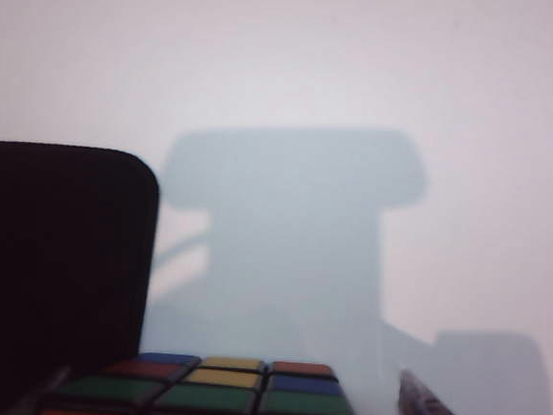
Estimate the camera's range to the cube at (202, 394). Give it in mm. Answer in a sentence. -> The cube at (202, 394) appears at a camera distance of 90 mm.
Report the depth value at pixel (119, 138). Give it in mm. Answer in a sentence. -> Pixel (119, 138) has a depth from the camera of 147 mm.
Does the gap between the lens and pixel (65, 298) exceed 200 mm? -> No.
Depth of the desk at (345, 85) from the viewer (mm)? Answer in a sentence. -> Along the camera's viewing axis, the desk at (345, 85) is 149 mm out.
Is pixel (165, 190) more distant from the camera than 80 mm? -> Yes.
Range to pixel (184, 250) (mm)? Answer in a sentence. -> The scene depth at pixel (184, 250) is 140 mm.
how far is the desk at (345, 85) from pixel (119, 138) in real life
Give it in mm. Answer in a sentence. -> In the real scene, pixel (119, 138) and the desk at (345, 85) are separated by 79 mm, point to point.
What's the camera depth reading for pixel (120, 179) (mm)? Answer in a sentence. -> Relative to the camera, pixel (120, 179) sits at a depth of 142 mm.
